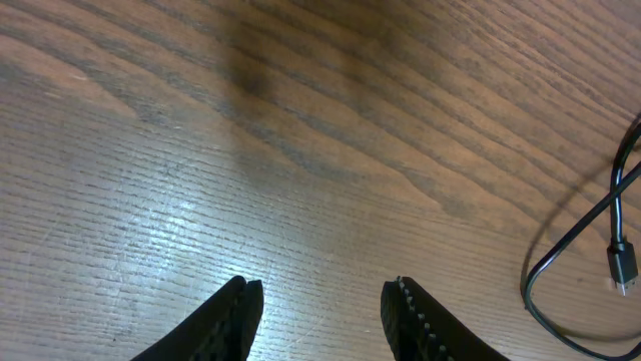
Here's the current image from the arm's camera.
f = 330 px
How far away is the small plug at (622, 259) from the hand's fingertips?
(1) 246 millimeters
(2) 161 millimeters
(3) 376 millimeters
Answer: (1) 246 millimeters
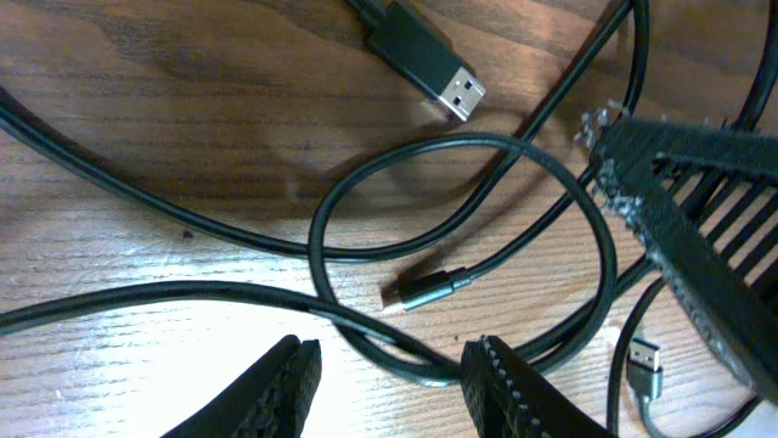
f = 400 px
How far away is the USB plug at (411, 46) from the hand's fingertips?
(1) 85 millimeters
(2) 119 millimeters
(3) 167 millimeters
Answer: (1) 85 millimeters
